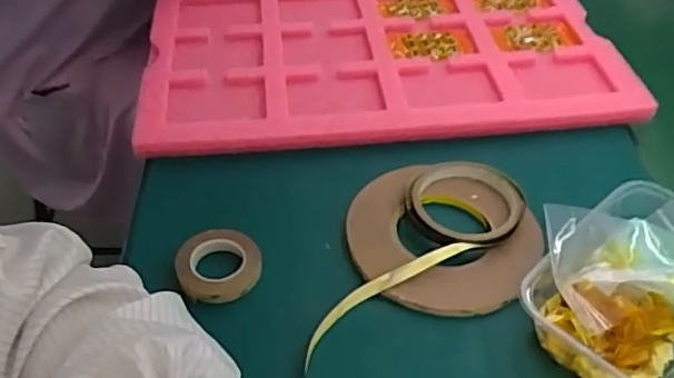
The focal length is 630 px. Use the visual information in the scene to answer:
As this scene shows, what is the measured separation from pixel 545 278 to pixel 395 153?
19.3cm

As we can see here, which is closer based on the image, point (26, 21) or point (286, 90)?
point (286, 90)

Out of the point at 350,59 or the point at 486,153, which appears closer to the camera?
the point at 486,153

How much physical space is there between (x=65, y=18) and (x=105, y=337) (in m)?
0.690

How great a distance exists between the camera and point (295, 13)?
0.751 meters

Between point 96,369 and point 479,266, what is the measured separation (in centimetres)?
28.1

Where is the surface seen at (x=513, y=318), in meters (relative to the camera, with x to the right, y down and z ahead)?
(0.128, 0.094, 0.459)

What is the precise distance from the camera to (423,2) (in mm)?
778

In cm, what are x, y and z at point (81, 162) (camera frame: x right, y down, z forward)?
(-39.0, -4.0, 96.7)

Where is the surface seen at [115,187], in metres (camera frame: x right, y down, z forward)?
(-0.341, -0.003, 0.973)

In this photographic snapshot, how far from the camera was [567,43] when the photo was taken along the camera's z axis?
69.2 cm

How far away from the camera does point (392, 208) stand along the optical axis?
52.8cm

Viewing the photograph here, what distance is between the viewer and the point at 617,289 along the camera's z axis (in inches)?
16.51

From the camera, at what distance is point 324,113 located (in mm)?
601

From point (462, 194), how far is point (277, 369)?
0.724ft

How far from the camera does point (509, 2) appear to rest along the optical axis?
2.493 feet

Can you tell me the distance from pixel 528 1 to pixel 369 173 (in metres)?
0.357

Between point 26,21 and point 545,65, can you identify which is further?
point 26,21

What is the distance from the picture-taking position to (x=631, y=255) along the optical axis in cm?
46.2

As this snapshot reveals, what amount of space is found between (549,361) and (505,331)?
3.5cm

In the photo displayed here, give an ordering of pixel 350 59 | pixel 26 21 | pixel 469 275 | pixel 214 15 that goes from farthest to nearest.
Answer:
pixel 26 21 > pixel 214 15 > pixel 350 59 > pixel 469 275

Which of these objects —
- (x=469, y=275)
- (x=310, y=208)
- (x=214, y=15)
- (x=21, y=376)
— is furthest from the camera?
(x=214, y=15)

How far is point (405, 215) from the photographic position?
0.528 metres
